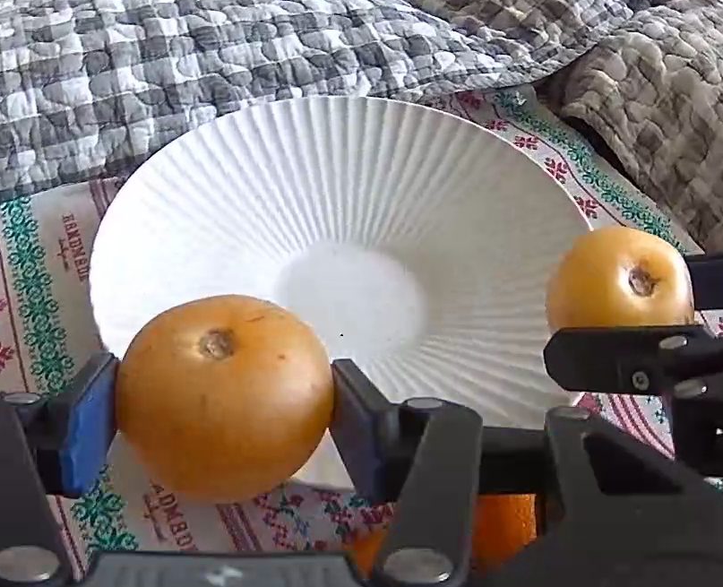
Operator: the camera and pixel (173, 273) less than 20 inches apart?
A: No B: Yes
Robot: B: Yes
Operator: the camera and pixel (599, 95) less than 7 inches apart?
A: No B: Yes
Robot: A: No
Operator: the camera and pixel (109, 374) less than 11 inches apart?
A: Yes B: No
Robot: A: Yes
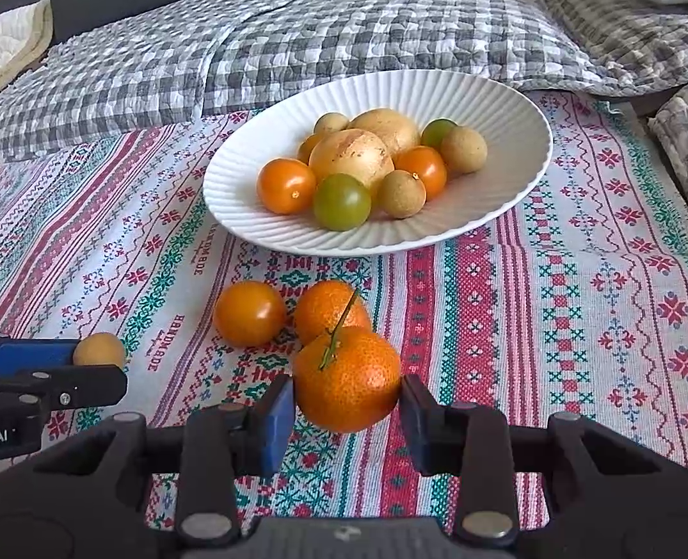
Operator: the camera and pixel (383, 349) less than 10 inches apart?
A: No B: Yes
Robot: B: Yes
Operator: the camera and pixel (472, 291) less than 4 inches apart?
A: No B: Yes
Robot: A: No
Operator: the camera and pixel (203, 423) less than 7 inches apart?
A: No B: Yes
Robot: B: Yes
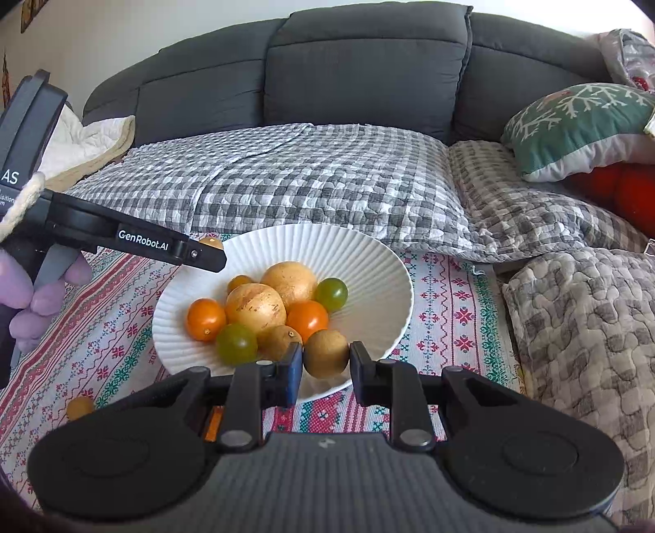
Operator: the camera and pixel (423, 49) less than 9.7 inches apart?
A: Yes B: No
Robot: B: No
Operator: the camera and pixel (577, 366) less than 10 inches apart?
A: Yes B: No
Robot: A: Yes
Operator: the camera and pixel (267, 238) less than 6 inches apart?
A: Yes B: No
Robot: B: No
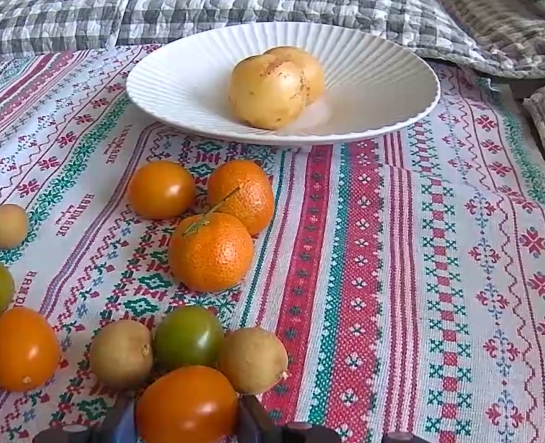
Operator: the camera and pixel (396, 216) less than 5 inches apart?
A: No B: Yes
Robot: A: No
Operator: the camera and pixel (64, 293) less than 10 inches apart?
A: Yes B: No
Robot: A: Yes
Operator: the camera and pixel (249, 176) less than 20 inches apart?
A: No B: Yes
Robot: B: Yes
